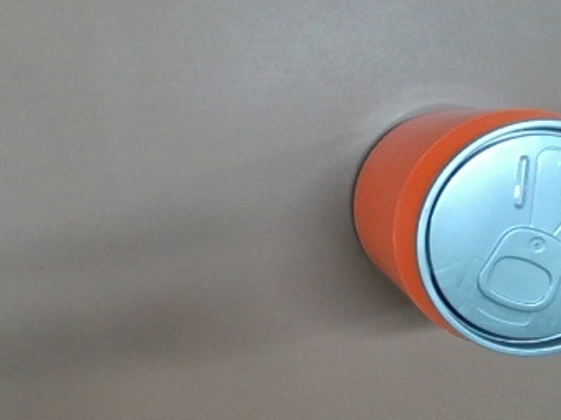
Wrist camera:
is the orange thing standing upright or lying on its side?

it's standing upright.

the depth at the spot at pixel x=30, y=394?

Looks like 67.0 cm.

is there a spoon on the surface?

no, there's no spoon

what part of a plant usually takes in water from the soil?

the roots usually take in water from the soil.

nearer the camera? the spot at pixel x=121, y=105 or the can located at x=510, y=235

The can located at x=510, y=235 is in front.

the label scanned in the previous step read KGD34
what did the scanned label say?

the scanned label said KGD34.

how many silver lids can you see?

there is one silver lid.

